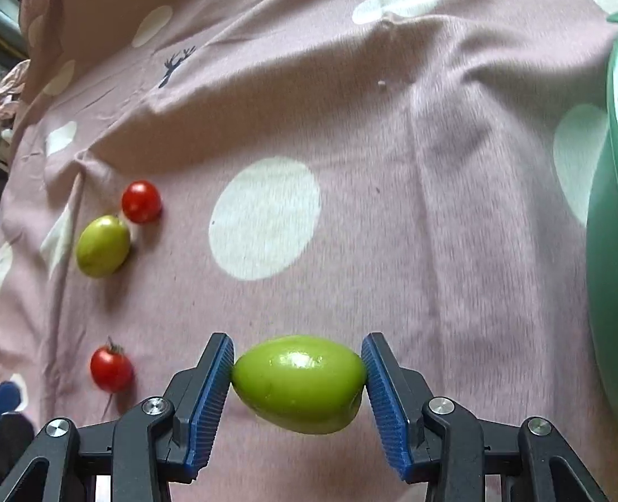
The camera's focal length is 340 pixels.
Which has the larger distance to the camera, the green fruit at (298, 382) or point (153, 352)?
It's point (153, 352).
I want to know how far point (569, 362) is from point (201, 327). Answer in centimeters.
They're about 17.8cm apart.
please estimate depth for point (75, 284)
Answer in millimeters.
It's 209mm away.
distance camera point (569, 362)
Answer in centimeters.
Its depth is about 10.2cm.
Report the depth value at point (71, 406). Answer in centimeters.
About 18.4cm.
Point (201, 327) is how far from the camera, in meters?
Point (201, 327) sits about 0.176m away.
